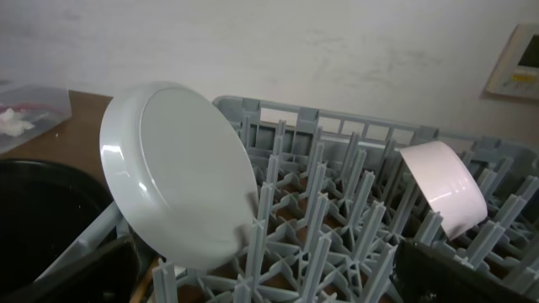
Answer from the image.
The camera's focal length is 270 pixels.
**Question:** how far sideways is the plate seen at (178,169) from the tool tip
**Answer:** left by 7.1 cm

**Question:** Along the line the hand is pointing, how far ahead of the fingertips does the plate seen at (178,169) lie?
**Answer:** 12.0 cm

